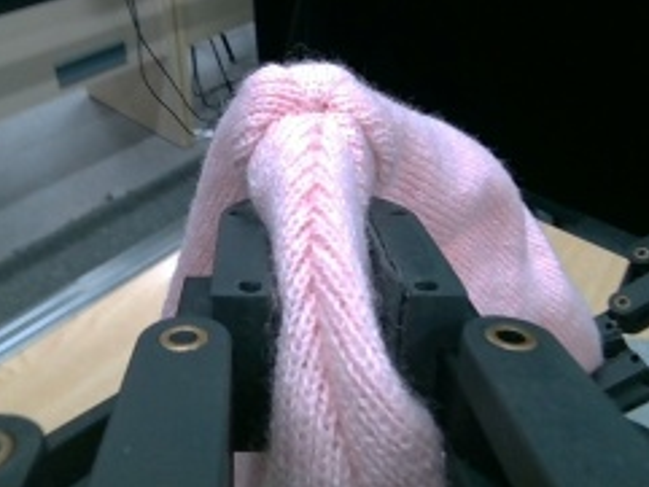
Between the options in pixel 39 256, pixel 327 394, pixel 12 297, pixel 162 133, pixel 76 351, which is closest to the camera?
pixel 327 394

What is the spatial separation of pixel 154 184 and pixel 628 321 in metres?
1.55

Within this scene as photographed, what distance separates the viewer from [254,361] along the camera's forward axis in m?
0.08

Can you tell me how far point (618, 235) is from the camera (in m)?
1.41

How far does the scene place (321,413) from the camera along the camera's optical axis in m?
0.08

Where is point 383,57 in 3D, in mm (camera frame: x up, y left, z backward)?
(479, -148, -1509)

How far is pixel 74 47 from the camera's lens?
53.82 inches

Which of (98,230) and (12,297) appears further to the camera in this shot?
(98,230)

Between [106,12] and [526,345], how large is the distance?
1558 millimetres

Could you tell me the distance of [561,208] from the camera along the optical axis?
4.658 feet

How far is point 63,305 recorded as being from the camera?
1.29 metres

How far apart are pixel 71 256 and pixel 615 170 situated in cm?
126.2

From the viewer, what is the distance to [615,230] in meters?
1.40

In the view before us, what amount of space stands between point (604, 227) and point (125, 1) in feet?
4.21

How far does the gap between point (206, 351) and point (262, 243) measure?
0.03 m

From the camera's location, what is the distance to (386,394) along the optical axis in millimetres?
78

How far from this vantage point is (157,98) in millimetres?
1740

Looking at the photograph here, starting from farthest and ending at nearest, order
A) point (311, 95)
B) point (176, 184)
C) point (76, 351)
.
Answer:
point (176, 184) → point (76, 351) → point (311, 95)

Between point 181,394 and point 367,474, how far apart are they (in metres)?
0.03

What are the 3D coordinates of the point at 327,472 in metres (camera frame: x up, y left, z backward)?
(-0.029, 0.000, -0.076)

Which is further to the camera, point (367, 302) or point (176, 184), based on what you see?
point (176, 184)

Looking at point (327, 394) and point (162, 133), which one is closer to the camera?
point (327, 394)

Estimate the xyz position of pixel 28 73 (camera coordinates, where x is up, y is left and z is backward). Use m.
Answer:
(0.407, 0.711, -1.307)
